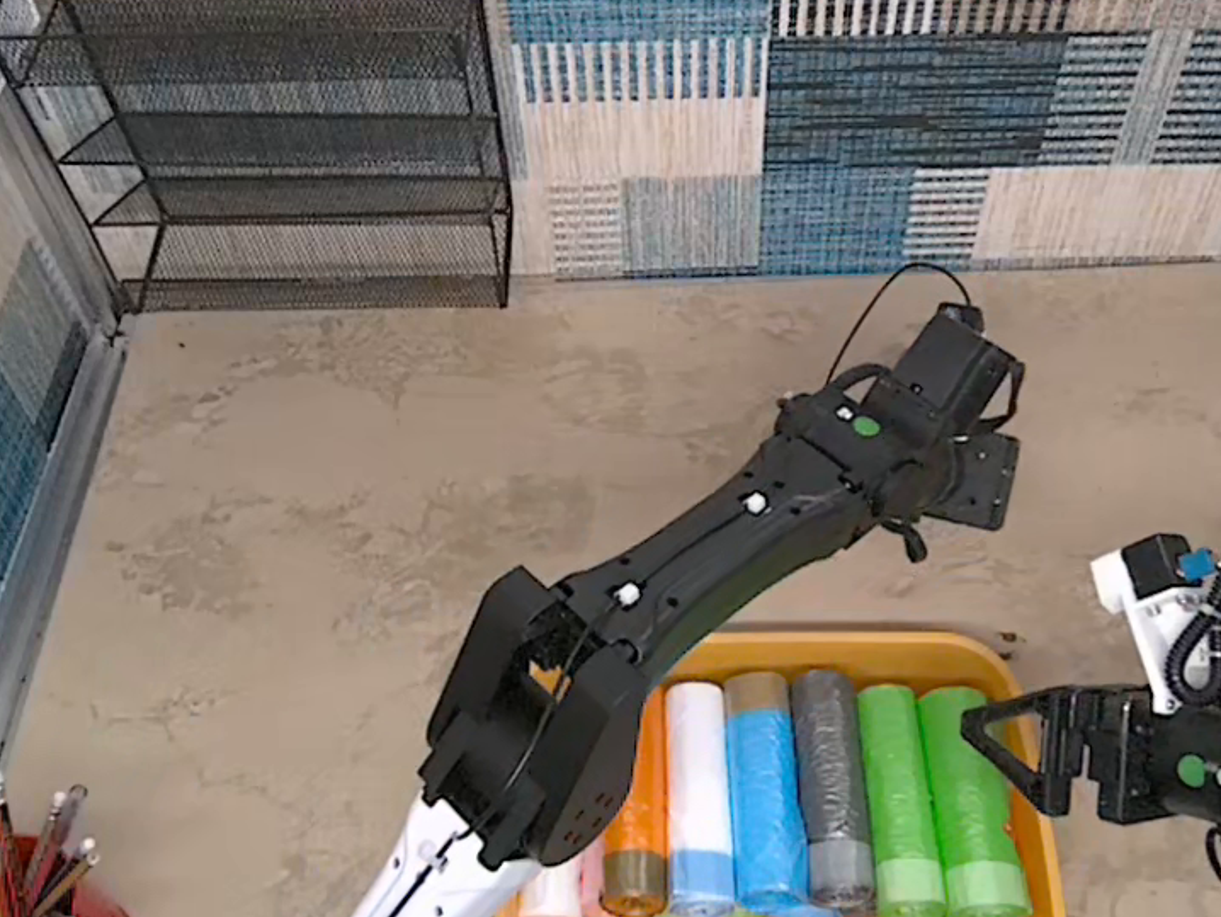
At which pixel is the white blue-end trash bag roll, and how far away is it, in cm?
(698, 735), 86.2 cm
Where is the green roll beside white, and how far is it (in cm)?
(907, 854), 80.6 cm
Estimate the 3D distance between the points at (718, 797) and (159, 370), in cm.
67.6
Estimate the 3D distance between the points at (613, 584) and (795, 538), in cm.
10.7
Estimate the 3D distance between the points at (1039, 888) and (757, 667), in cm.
22.9
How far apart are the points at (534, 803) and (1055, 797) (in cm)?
26.5
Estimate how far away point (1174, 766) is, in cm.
65.3
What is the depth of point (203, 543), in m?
1.057
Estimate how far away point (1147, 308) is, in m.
1.223
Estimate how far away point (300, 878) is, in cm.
88.3
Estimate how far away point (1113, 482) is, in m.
1.093
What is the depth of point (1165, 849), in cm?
89.2
